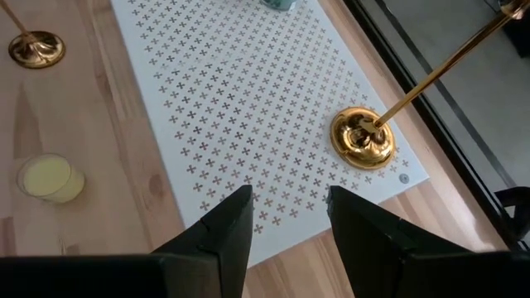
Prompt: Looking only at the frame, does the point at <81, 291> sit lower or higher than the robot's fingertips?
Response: In the frame, the point at <81, 291> appears lower than the robot's fingertips.

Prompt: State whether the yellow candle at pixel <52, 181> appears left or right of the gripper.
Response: I'm going with left.

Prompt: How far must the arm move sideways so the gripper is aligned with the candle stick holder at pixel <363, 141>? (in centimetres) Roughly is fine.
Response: 8 centimetres right, approximately.

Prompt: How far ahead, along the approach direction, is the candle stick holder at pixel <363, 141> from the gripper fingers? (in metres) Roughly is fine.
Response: 0.14 metres from the fingertips.

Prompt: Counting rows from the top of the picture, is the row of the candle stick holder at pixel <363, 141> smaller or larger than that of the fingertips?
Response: The row number is smaller for the candle stick holder at pixel <363, 141>.

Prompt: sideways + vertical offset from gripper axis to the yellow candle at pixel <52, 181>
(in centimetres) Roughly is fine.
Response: Shift 25 centimetres left and 8 centimetres down.

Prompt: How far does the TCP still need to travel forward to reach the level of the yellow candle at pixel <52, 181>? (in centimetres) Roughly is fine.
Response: Roughly 17 centimetres.

